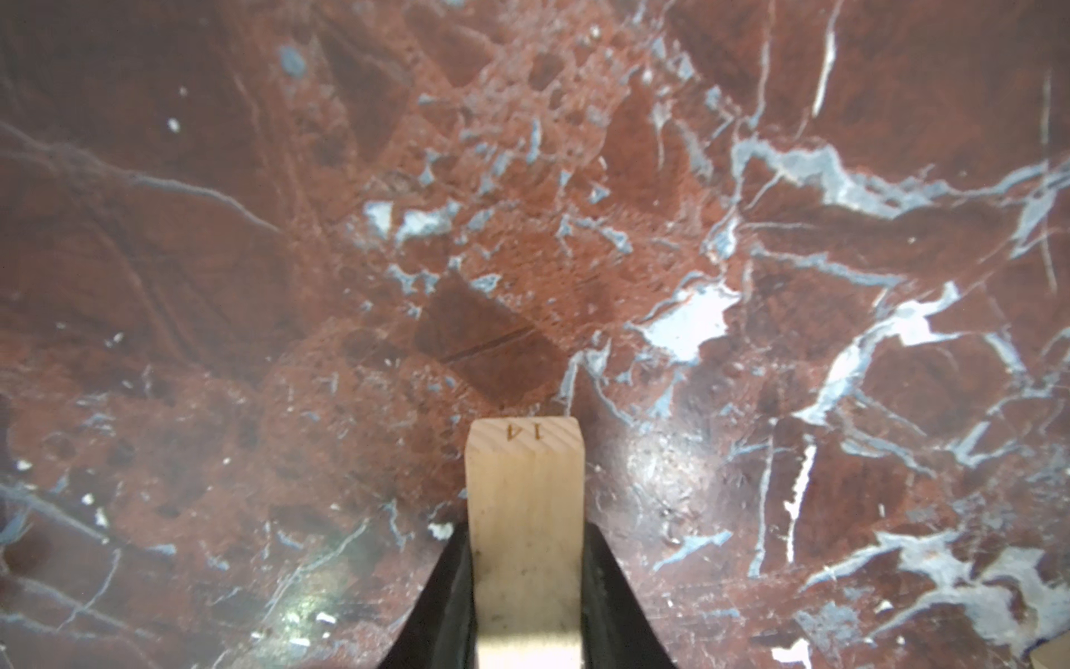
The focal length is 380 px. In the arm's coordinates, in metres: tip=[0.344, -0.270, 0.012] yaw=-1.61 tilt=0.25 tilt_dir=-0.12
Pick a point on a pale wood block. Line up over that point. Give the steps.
Pale wood block: pixel (521, 454)
Where the gripper would land: (530, 551)
Gap right in the picture ≈ -0.001 m
Gap up in the picture ≈ 0.030 m
Picture right, in the arm's axes = (cos(yaw), sin(yaw)) = (cos(-1.61), sin(-1.61)) = (-0.039, -0.999)
Picture up, in the arm's axes = (-sin(yaw), cos(yaw)) = (0.999, -0.039)
Move = gap right × picture right + gap up × picture up = -0.001 × (-0.039, -0.999) + 0.030 × (0.999, -0.039) = (0.030, 0.000) m
New position = tip + move = (0.344, -0.270) + (0.030, 0.000) = (0.374, -0.270) m
Distance to move = √(0.030² + 0.000²) = 0.030 m
Lined up already (within 0.02 m)? 0.030 ≥ 0.02, so no
